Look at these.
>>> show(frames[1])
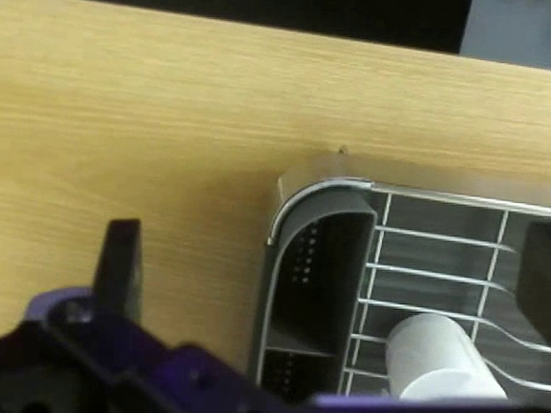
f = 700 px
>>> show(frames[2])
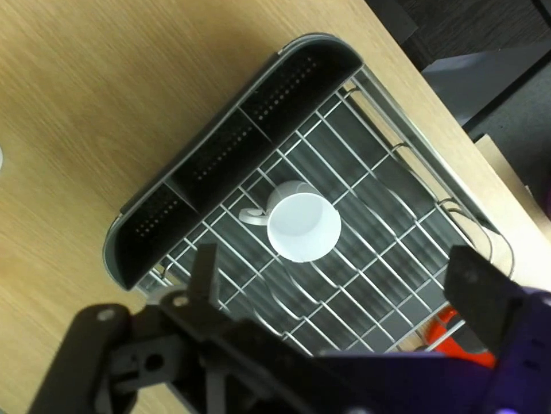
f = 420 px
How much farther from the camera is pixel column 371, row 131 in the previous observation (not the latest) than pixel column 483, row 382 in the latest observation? 47.7 centimeters.
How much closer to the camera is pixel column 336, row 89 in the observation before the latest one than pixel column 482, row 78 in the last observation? 36.4 centimeters.
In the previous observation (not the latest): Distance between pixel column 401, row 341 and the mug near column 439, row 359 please 4.8 centimeters.
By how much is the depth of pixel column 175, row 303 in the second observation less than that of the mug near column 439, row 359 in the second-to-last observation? 38.1 centimeters.
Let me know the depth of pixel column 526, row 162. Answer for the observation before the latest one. 57.5 centimeters.
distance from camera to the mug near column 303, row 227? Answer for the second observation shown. 43.3 centimeters.
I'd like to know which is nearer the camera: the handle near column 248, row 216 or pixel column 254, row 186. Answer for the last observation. The handle near column 248, row 216.
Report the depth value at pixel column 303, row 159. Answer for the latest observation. 50.0 centimeters.
